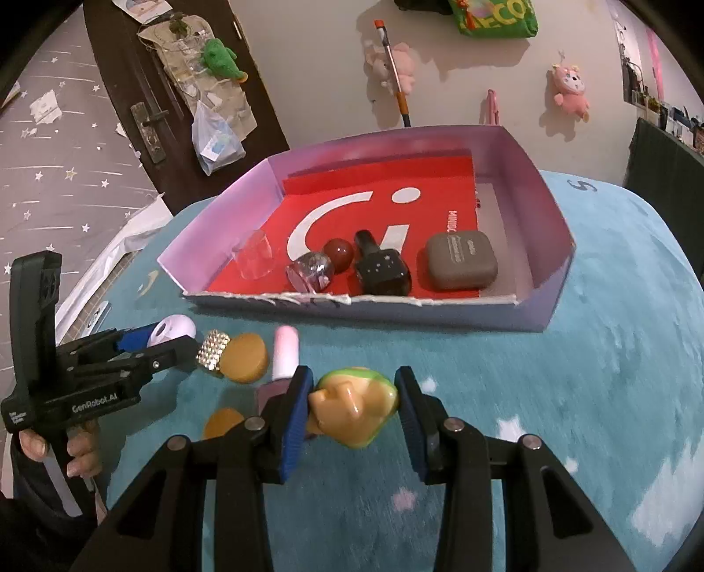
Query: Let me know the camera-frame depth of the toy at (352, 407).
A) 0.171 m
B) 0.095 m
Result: B)
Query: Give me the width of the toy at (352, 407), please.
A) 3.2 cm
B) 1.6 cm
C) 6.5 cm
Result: A)
